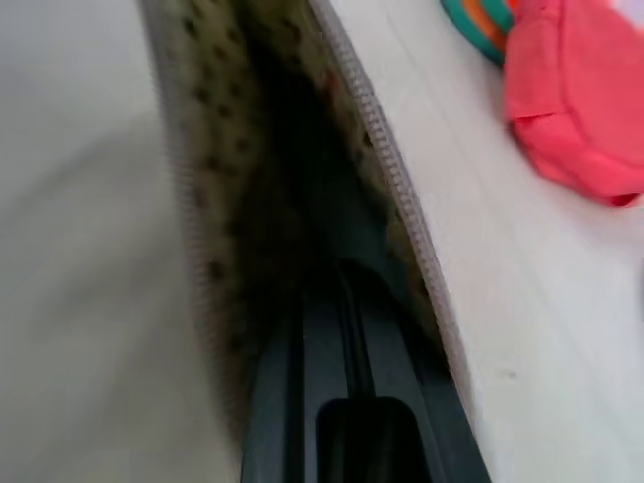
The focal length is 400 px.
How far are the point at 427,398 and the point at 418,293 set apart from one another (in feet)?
0.063

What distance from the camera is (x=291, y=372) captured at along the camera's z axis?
0.062 metres

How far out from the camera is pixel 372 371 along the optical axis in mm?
63

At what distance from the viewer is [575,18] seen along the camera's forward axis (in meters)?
0.343

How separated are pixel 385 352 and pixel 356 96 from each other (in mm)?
45

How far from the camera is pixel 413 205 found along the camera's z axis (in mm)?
71

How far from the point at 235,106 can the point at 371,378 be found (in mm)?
84

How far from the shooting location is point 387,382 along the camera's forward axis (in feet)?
0.202

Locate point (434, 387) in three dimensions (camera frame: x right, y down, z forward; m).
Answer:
(0.018, 0.023, 0.061)

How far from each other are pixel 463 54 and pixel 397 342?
39.6 cm

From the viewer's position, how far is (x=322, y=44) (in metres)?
0.077

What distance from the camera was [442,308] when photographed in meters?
0.069

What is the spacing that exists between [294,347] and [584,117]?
0.362 meters

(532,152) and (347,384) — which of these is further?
(532,152)

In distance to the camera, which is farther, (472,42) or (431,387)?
(472,42)

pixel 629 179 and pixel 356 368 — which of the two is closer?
pixel 356 368

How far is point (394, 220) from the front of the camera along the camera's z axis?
7.5 centimetres

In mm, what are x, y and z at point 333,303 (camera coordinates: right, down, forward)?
(3, 11, 72)

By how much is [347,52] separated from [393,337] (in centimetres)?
5.2

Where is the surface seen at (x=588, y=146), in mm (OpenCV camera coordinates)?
(232, -82, 334)

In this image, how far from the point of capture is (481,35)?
0.397 metres
